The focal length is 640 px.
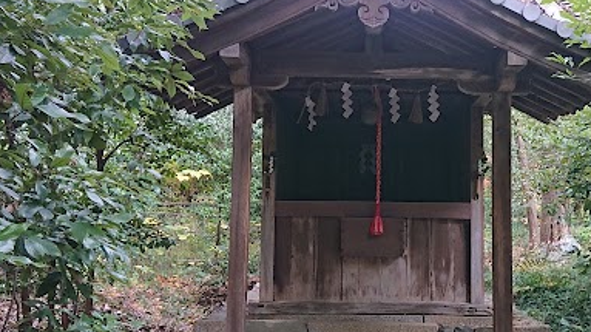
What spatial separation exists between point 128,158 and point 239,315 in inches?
65.5

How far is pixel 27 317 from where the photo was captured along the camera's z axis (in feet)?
8.65

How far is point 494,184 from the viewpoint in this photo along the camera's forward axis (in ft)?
17.7

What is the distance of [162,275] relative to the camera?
11.0 metres

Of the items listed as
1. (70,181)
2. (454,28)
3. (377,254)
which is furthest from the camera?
(377,254)

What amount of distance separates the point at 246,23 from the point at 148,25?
209 centimetres

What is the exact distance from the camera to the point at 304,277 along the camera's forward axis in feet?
23.0

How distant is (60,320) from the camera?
9.50ft

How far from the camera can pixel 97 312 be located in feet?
9.71

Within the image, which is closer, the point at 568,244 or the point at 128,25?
the point at 128,25

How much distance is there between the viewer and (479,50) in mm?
5650

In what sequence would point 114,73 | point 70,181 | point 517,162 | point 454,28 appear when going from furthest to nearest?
point 517,162
point 454,28
point 114,73
point 70,181

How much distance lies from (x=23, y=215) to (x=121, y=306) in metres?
7.73

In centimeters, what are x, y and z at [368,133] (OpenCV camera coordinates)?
(84, -37, 718)

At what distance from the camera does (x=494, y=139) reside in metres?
5.50

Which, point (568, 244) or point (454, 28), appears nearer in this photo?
point (454, 28)

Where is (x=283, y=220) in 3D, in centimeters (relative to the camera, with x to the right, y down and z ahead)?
(-11, 60, 709)

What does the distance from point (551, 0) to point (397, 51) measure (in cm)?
213

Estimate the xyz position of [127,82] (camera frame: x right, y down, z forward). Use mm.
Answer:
(-816, -411, 3284)

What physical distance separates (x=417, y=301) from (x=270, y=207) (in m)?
1.90

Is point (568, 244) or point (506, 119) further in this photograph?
point (568, 244)

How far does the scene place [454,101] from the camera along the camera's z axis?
7.06 metres

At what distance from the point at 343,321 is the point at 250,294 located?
1.35 meters
